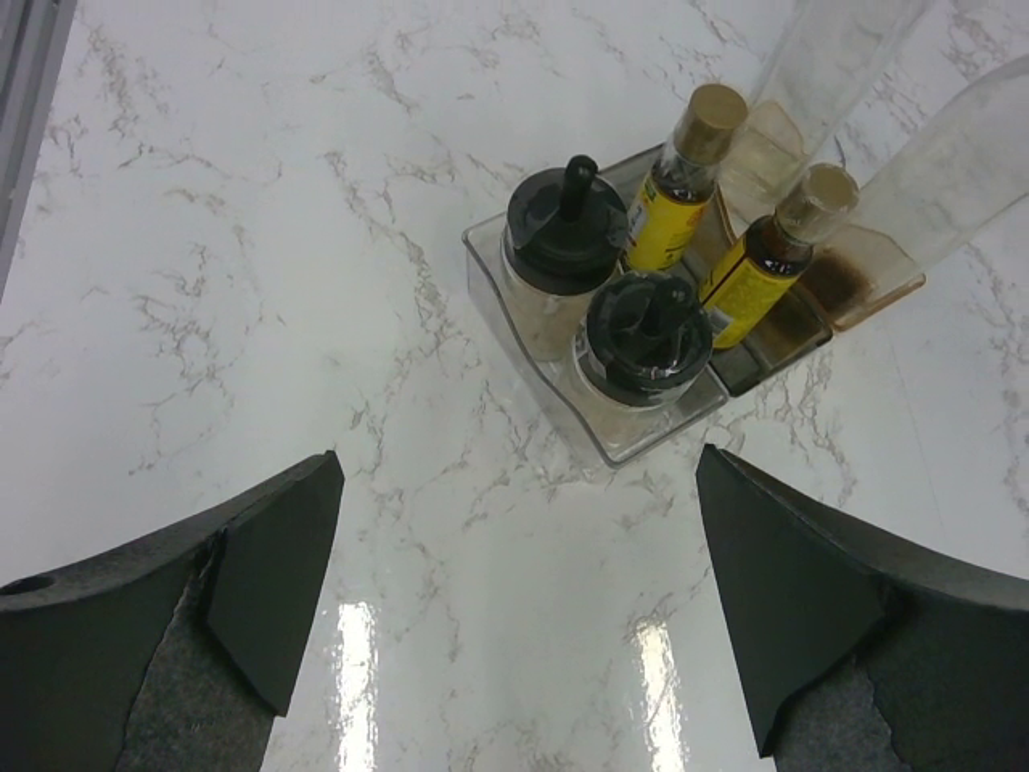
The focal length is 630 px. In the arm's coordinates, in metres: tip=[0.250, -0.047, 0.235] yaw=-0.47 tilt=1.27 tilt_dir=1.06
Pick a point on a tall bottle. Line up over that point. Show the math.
Tall bottle: pixel (838, 47)
Spot straight below the gripper: (478, 570)
Offset right in the picture ≈ 0.165 m
Offset up in the picture ≈ 0.232 m
Picture right, in the arm's axes = (cos(yaw), sin(yaw)) = (cos(-0.47), sin(-0.47)) = (0.892, -0.453)
Picture up, in the arm's axes = (-sin(yaw), cos(yaw)) = (0.453, 0.892)
Move = offset right × picture right + offset up × picture up = 0.165 × (0.892, -0.453) + 0.232 × (0.453, 0.892) = (0.252, 0.132) m
New position = tip + move = (0.250, -0.047) + (0.252, 0.132) = (0.502, 0.085) m
Length of the move = √(0.252² + 0.132²) = 0.284 m
Lined up to begin with (within 0.02 m)? 0.284 ≥ 0.02, so no
